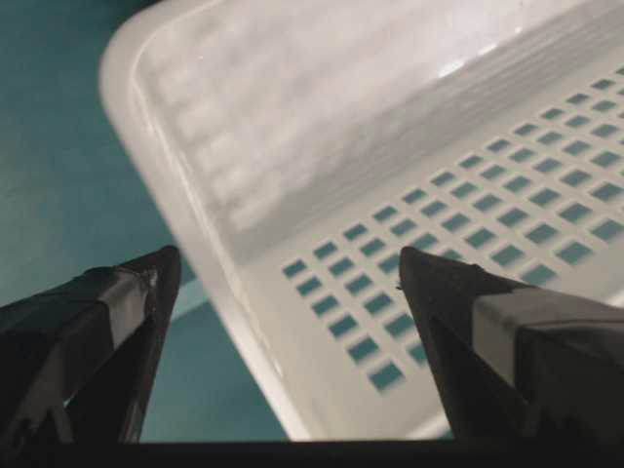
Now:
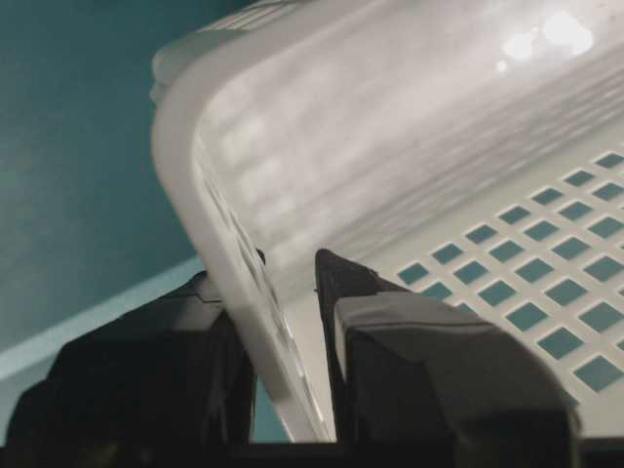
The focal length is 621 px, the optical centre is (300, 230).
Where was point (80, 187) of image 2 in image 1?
[83, 199]
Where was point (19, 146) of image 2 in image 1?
[16, 155]
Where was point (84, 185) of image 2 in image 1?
[87, 197]
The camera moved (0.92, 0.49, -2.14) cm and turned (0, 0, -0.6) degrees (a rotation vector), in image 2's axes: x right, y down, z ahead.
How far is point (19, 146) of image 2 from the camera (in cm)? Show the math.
Same point in image 1: (16, 155)
Lens distortion: small
With the camera's turn undone = (16, 155) rotated by (0, 0, 0.6) degrees = (17, 152)
Parallax in y = 152 − 146 = 6 px, too small to triangulate
Estimated depth ≈ 25.1 cm
